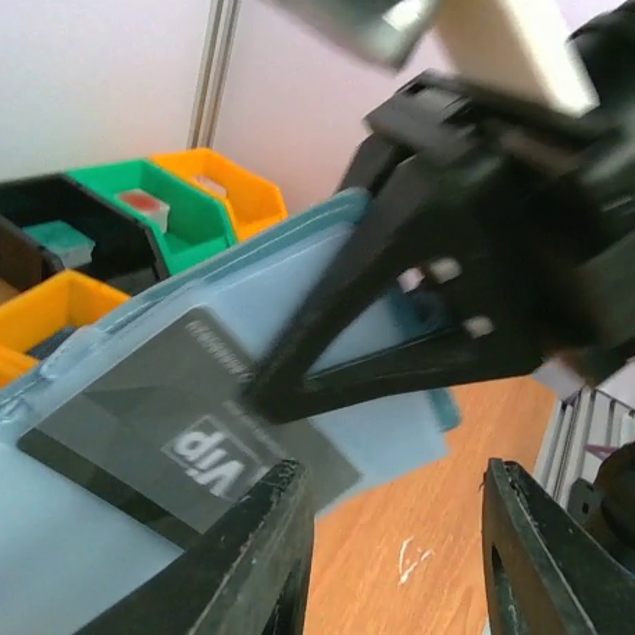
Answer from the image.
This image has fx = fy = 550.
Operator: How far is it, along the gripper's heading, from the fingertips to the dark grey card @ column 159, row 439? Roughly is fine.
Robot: 0.04 m.
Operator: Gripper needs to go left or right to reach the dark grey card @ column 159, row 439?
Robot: For the dark grey card @ column 159, row 439, it's left.
